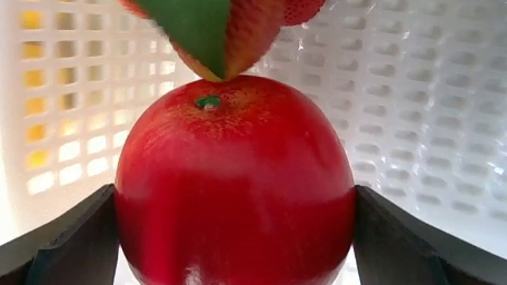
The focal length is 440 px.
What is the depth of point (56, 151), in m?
0.174
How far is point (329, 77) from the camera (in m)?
0.206
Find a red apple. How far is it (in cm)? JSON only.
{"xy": [236, 198], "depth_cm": 10.8}
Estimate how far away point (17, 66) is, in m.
0.153
